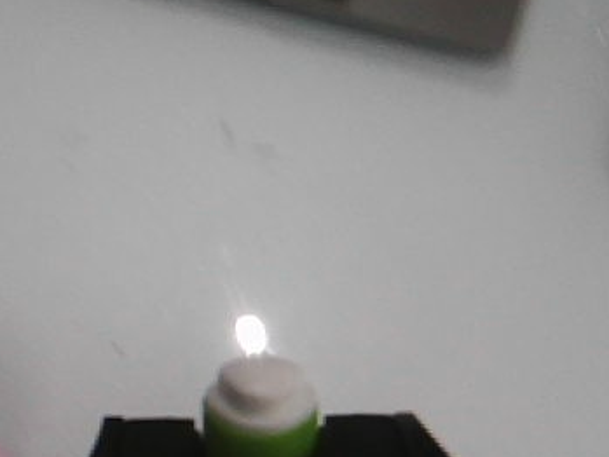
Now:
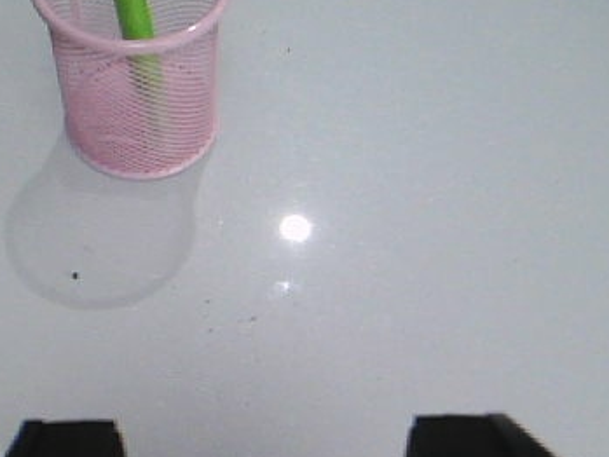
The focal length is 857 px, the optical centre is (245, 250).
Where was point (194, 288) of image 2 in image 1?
out of view
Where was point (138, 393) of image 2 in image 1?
out of view
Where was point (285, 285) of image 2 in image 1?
out of view
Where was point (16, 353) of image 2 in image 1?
out of view
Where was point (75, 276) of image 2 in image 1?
out of view
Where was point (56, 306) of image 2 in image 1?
out of view
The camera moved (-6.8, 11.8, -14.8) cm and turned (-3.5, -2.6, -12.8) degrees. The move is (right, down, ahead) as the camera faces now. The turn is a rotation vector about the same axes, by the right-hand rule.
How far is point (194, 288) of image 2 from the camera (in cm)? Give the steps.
Same point in image 1: out of view, so can't triangulate
Estimated depth ≈ 41.6 cm
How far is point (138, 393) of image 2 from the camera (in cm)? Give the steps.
Same point in image 1: out of view, so can't triangulate
Estimated depth ≈ 38.8 cm
